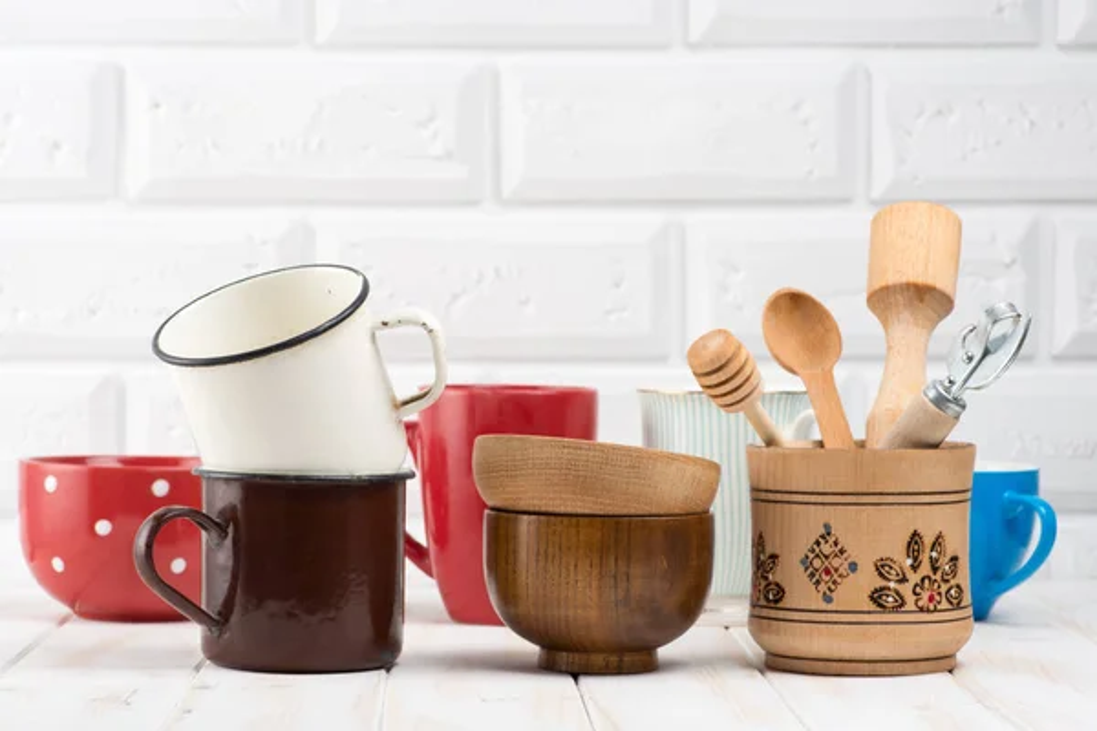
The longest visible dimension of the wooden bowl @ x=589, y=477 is 9.8 cm.
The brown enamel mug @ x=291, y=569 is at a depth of 99.4 cm.
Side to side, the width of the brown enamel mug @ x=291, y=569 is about 8.0 cm.
